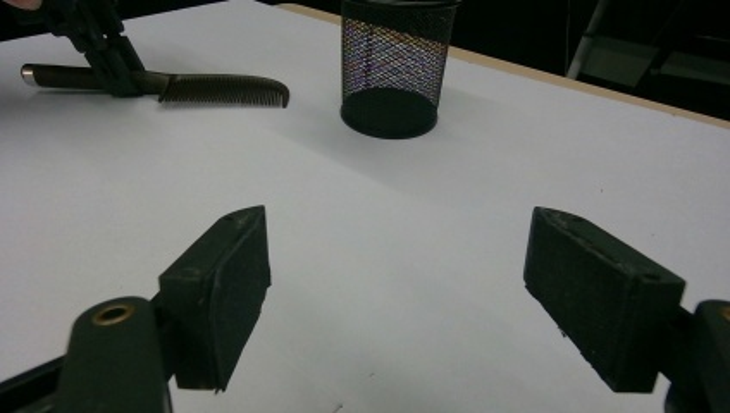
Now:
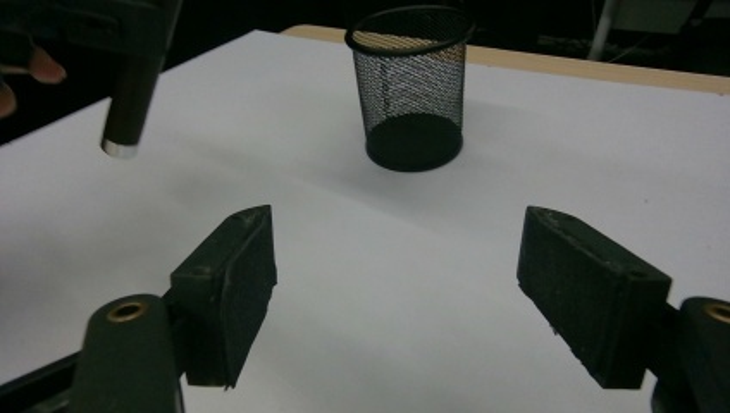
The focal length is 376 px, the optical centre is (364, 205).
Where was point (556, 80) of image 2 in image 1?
[531, 82]
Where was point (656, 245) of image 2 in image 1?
[609, 227]
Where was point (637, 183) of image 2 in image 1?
[597, 175]
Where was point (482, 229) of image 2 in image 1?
[448, 196]
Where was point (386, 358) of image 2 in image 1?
[336, 299]
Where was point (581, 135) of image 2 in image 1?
[549, 130]
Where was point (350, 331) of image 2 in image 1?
[302, 271]
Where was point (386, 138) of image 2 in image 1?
[362, 105]
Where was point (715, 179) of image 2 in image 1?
[664, 181]
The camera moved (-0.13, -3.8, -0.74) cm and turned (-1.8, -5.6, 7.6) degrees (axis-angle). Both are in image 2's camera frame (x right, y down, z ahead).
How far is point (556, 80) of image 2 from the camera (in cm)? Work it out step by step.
In image 1: (531, 82)
Lens distortion: small
Without the rotation = (531, 82) rotated by (1.8, 5.6, -7.6) degrees = (559, 38)
Shift in y = 38 - 80 = -42 px
Pixels from centre = 38 - 205 = -167 px
Depth = (focal length × move down - pixels from centre × move ahead) / shift = (376 × (-3.8) - (-167) × (-0.74)) / (-42) = (-1428.8 - 123.58) / (-42) = -1552.38 / (-42) = 37.0 cm
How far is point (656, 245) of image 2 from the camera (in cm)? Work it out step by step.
In image 1: (609, 227)
Lens distortion: small
Without the rotation = (609, 227) rotated by (1.8, 5.6, -7.6) degrees = (665, 179)
Shift in y = 179 - 245 = -66 px
Pixels from centre = 179 - 205 = -26 px
Depth = (focal length × move down - pixels from centre × move ahead) / shift = (376 × (-3.8) - (-26) × (-0.74)) / (-66) = (-1428.8 - 19.24) / (-66) = -1448.04 / (-66) = 21.9 cm
